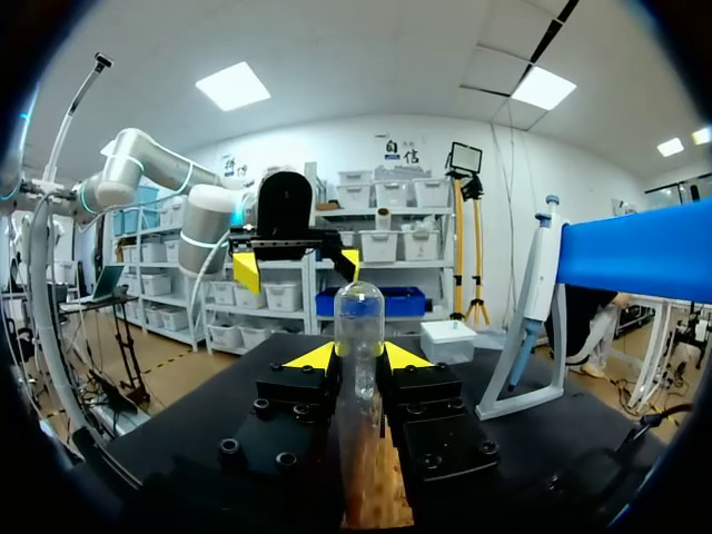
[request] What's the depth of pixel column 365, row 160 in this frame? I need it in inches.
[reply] approximately 92.1 in
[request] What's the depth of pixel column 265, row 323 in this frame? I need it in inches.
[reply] approximately 83.9 in
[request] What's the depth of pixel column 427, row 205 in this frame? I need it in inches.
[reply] approximately 70.0 in
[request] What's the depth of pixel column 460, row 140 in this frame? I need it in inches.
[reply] approximately 88.4 in
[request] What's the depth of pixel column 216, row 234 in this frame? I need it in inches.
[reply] approximately 13.8 in
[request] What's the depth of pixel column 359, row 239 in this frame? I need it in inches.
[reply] approximately 75.3 in
